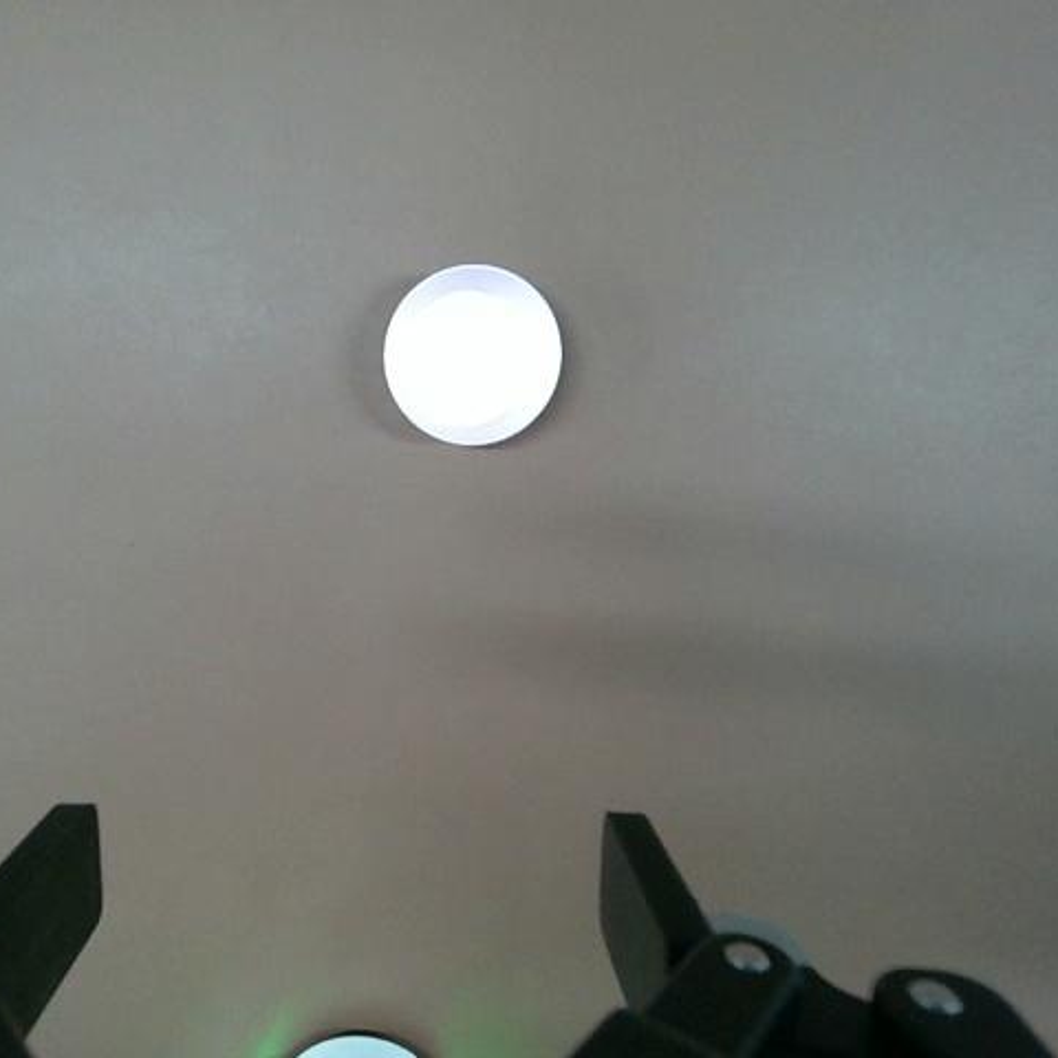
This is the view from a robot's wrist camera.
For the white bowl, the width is 5 inches.
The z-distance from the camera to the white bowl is 24 inches.
